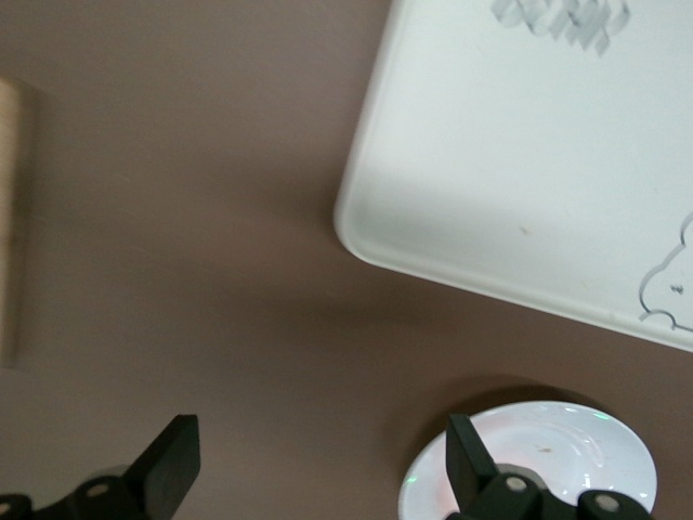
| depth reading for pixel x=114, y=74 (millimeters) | 282 |
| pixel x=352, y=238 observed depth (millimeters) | 316 |
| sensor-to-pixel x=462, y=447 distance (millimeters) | 125 |
